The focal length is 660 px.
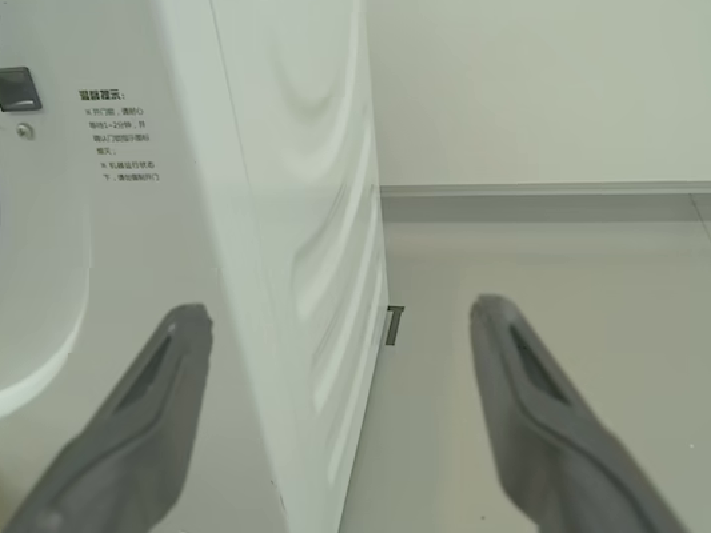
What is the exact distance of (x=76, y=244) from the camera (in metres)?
0.355

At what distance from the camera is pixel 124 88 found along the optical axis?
28.5 centimetres

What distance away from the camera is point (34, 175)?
0.344 meters

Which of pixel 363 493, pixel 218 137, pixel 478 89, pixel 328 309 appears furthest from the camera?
pixel 478 89

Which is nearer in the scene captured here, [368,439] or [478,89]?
[368,439]

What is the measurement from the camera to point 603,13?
0.797m

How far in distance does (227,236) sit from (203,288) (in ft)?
0.102

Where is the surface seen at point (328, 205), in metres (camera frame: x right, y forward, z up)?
(-0.020, 0.531, 0.049)

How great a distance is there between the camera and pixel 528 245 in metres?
0.953

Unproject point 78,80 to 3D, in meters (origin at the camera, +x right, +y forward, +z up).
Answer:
(-0.122, 0.287, 0.083)

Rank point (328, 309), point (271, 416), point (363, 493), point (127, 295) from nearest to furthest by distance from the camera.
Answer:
point (127, 295), point (271, 416), point (328, 309), point (363, 493)

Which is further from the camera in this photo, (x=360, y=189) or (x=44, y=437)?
(x=360, y=189)

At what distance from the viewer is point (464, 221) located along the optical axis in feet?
3.326

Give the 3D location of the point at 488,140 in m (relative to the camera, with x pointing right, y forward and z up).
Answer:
(0.186, 0.899, 0.173)

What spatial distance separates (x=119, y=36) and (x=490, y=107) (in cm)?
67.4

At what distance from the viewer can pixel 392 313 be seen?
862 millimetres

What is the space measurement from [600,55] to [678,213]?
0.966ft

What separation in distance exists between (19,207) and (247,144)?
0.132 metres

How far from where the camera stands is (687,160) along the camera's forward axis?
90.2cm

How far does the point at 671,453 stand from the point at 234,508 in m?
0.440

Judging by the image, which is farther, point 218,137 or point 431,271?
point 431,271

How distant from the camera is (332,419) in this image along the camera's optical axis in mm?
583

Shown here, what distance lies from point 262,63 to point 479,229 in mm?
672
